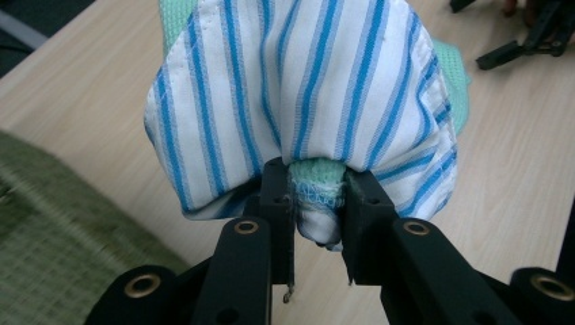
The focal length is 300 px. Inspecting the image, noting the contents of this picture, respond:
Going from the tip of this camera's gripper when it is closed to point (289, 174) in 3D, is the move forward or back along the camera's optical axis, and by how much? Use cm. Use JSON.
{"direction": "back", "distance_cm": 2.0}

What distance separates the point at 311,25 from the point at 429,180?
6.5cm

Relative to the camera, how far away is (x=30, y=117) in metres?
0.326

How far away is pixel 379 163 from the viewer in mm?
91

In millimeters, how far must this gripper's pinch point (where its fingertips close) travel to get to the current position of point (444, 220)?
224

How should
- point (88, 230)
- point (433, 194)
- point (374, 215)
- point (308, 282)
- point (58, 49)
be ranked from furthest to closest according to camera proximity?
point (58, 49) > point (308, 282) > point (88, 230) > point (433, 194) > point (374, 215)

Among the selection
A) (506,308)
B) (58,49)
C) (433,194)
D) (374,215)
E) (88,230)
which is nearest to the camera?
(506,308)

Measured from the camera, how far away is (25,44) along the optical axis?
120.8 centimetres

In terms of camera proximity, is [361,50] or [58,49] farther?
[58,49]

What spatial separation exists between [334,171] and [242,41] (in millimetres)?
50

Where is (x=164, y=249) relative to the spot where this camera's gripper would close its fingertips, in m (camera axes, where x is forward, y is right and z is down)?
(0.142, -0.117, 0.069)

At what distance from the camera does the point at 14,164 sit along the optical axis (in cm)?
18.5

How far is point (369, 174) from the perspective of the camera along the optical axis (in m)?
0.092

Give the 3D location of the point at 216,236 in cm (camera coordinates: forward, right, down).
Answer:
(27.6, -6.7, 6.9)

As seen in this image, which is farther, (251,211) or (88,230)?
(88,230)

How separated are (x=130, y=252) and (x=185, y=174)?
0.112 metres

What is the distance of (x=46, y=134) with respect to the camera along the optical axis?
0.318 m

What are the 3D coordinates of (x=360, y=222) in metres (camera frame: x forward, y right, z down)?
(0.077, 0.019, 0.016)

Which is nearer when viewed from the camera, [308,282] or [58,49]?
[308,282]

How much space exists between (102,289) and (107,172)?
11.3 cm

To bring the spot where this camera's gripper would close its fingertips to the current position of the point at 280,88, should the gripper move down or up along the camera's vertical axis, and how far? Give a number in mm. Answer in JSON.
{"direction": "up", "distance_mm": 30}

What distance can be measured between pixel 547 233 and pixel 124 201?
40.9 centimetres

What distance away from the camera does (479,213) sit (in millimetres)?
284

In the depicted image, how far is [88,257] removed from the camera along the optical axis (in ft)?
0.860

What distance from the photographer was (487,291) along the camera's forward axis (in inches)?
2.02

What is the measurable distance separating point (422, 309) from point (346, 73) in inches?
2.40

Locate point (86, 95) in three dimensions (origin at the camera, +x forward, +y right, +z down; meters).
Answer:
(0.336, -0.232, -0.078)
